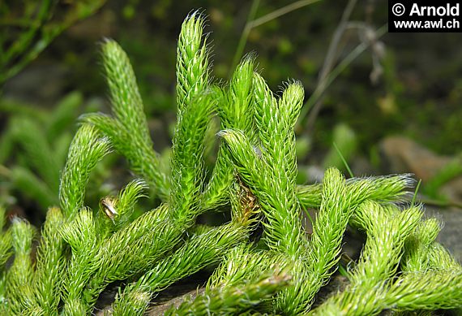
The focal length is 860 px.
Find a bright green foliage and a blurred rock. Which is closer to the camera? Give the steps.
Bright green foliage: at (128, 119), depth ≈ 29.1 cm
Blurred rock: at (410, 158), depth ≈ 45.6 cm
Compare the depths: 29.1 < 45.6
Closer: bright green foliage
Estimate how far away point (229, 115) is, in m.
0.257
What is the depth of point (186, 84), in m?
0.250
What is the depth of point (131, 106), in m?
0.294
